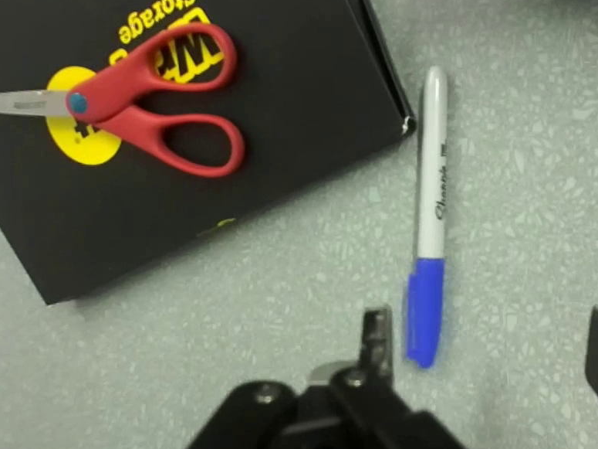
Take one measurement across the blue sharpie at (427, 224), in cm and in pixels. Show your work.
True size ~ 13.9 cm
Edges: (421, 368), (435, 66)
Size in pixels = sqrt((435 - 421)**2 + (368 - 66)**2) = 302 px
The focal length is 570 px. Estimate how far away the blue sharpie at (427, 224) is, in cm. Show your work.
Distance from the camera = focal length * true size / size in pixels = 570 * 13.9 / 302 = 26.2 cm
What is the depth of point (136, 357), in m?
0.351
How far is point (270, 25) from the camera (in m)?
0.251
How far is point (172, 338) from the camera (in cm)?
33.9
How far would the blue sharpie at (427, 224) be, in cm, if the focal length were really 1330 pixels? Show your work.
Distance from the camera = focal length * true size / size in pixels = 1330 * 13.9 / 302 = 61.2 cm
